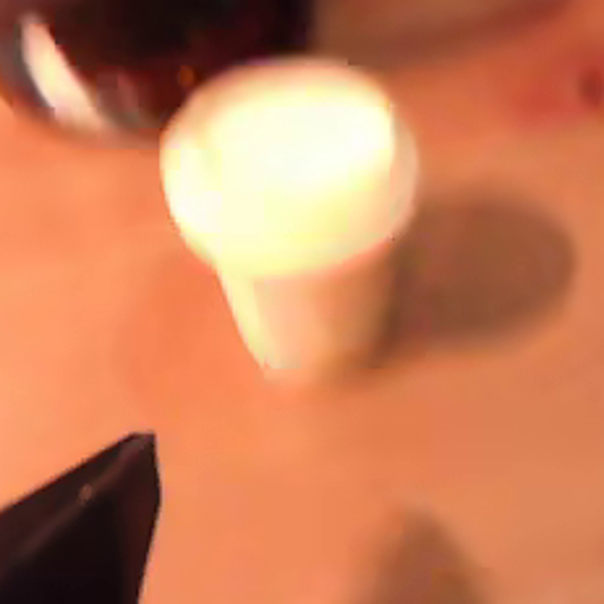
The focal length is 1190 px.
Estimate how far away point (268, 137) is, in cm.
17.0
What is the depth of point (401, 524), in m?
0.174
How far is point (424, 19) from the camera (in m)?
0.260
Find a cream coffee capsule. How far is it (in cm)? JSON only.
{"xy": [288, 205], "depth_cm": 16.0}
